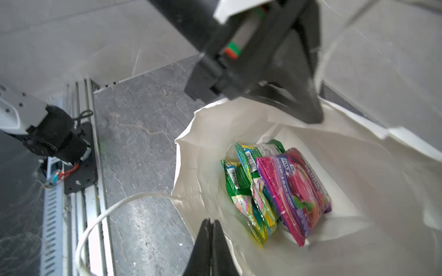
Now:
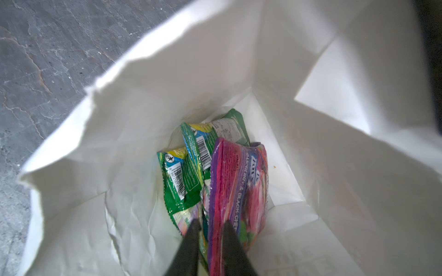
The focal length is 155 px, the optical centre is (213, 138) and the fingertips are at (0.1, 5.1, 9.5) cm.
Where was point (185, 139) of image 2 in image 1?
[237, 152]
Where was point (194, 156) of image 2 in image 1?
[244, 163]
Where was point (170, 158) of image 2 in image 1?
[228, 164]
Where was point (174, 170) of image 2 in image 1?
[231, 171]
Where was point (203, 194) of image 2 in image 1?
[253, 187]
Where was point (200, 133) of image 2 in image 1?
[247, 149]
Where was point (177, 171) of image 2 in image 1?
[233, 172]
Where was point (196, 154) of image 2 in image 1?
[245, 162]
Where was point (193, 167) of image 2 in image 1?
[244, 170]
